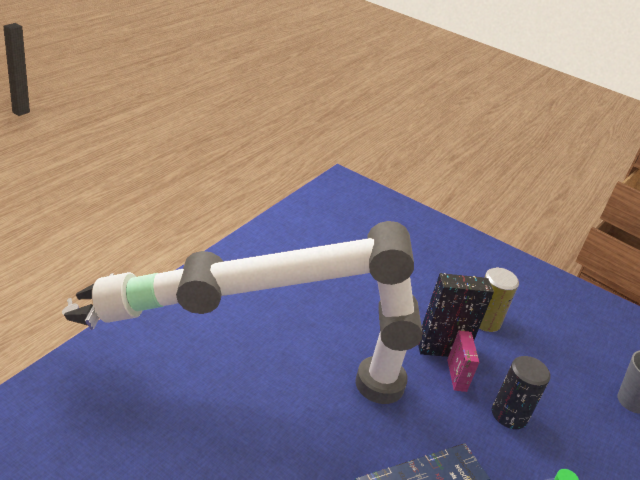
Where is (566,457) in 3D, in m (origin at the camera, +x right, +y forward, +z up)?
(0.420, 1.199, -0.371)

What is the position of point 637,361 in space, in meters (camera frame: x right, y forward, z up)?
(0.595, 1.318, -0.228)

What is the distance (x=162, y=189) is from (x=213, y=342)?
2.02 meters

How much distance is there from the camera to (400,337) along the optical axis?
1139 millimetres

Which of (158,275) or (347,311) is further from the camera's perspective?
(347,311)

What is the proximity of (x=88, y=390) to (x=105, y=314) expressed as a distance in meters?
0.14

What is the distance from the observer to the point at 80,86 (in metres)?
3.87

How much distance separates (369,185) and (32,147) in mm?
2113

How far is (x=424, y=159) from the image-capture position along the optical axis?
383.0 cm

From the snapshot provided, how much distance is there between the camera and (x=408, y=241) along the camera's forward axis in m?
1.07

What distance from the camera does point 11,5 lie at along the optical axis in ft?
15.16

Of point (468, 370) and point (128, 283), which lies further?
point (468, 370)

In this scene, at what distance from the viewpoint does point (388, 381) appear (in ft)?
3.99

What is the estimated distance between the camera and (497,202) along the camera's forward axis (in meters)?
3.59

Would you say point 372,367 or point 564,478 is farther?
point 372,367

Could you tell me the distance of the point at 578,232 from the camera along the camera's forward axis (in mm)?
3478

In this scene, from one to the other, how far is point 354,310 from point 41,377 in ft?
1.95
